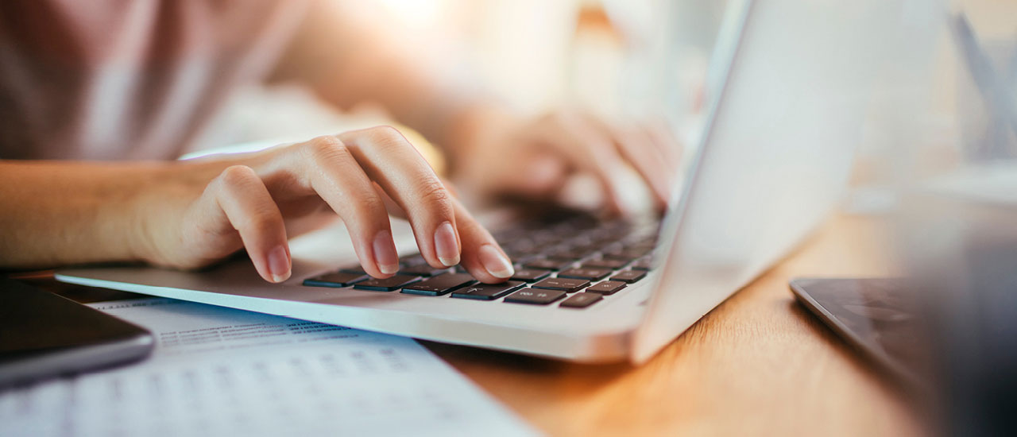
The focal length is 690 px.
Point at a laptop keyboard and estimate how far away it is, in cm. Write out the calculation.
Pixel: (538, 266)
Endpoints: (306, 284), (651, 251)
Size in pixels = √((651 - 306)² + (284 - 251)²) = 347 px
Actual size ≈ 11.7 cm
Depth = focal length · actual size / size in pixels = 690 · 11.7 / 347 = 23.3 cm
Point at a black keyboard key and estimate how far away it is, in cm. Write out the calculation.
Pixel: (439, 284)
Endpoints: (403, 291), (475, 280)
Size in pixels = √((475 - 403)² + (291 - 280)²) = 73 px
Actual size ≈ 2.2 cm
Depth = focal length · actual size / size in pixels = 690 · 2.2 / 73 = 20.8 cm
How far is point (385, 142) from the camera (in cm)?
22.3
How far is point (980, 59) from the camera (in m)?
0.185
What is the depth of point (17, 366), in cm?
15.2
